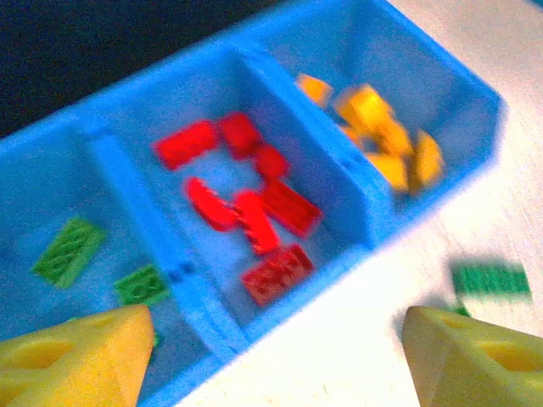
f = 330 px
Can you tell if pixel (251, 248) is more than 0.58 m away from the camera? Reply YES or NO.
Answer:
NO
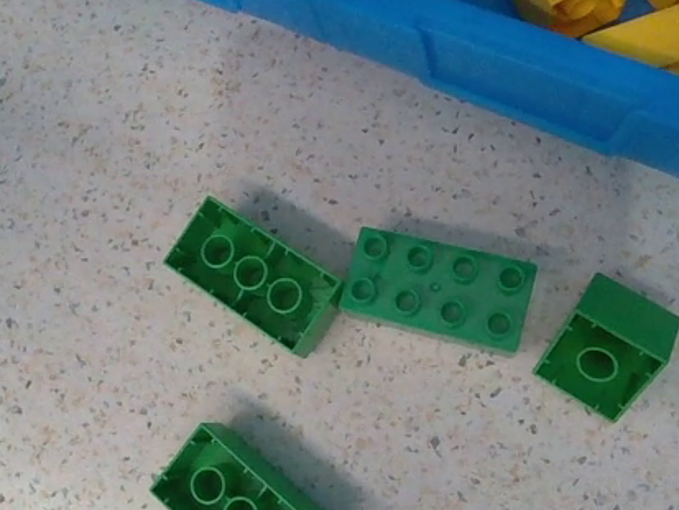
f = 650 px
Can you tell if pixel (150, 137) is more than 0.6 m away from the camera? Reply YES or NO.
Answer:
NO
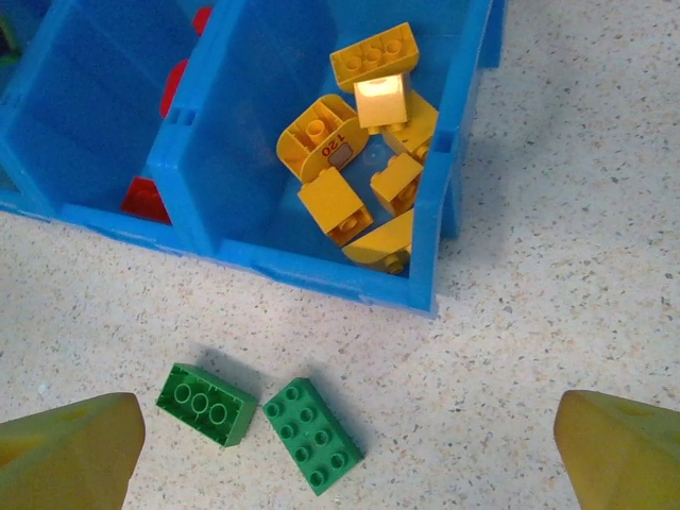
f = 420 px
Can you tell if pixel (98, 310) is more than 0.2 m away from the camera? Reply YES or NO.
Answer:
YES
